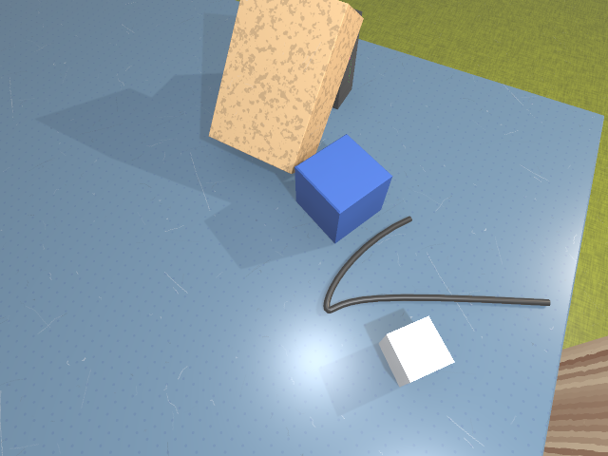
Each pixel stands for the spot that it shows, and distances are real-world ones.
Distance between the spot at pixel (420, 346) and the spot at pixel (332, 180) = 134 mm
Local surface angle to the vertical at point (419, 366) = 90 degrees
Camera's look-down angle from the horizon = 62 degrees
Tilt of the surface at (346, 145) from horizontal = 0 degrees
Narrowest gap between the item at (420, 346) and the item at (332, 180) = 88 mm
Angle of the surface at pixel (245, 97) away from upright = 42 degrees
